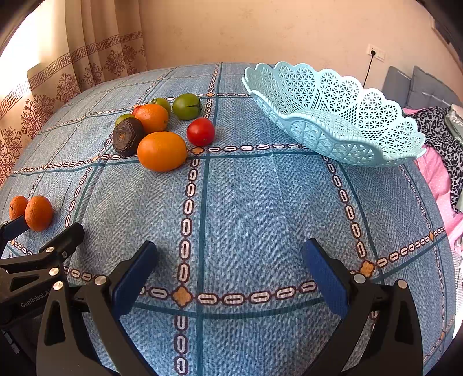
> The dark brown fruit at column 129, row 132 or the light blue lattice basket, which one's closer? Return JSON.
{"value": "dark brown fruit"}
> 0.01 meters: is the red tomato at column 200, row 131 wider than that? Return JSON.
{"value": true}
> The oval orange fruit at column 161, row 151 is how far from the camera (metres)? Return JSON.
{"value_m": 0.133}
